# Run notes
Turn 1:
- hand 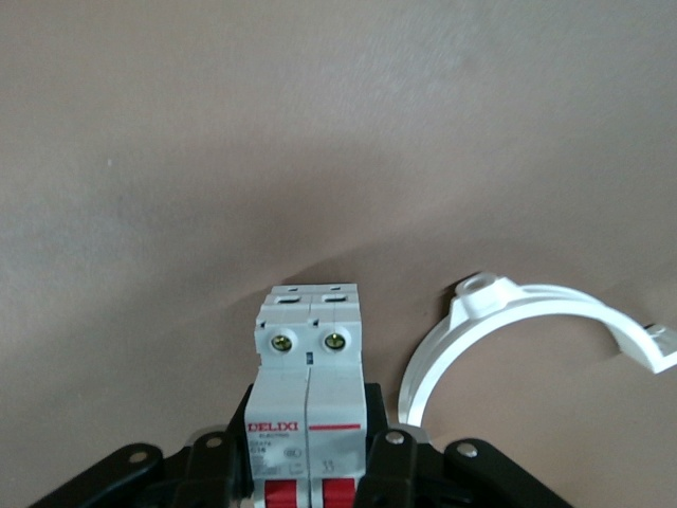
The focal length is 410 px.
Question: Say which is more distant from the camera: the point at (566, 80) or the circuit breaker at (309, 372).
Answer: The point at (566, 80).

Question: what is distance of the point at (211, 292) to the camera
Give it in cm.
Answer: 17.9 cm.

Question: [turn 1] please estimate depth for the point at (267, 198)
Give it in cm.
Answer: 17.0 cm.

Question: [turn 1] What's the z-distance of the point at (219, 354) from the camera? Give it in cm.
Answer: 18.8 cm.

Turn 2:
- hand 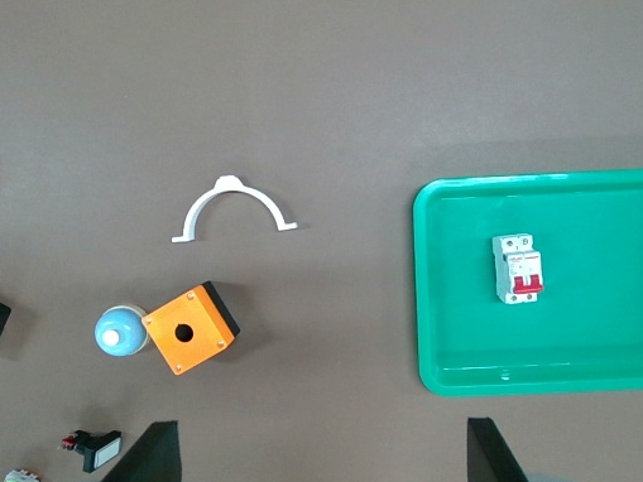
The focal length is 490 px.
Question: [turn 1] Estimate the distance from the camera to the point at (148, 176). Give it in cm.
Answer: 16.4 cm.

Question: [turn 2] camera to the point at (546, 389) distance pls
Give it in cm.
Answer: 56.9 cm.

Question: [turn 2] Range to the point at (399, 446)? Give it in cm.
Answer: 62.0 cm.

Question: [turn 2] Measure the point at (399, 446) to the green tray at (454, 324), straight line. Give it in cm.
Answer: 17.5 cm.

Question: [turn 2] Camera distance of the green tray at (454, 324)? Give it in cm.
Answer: 59.6 cm.

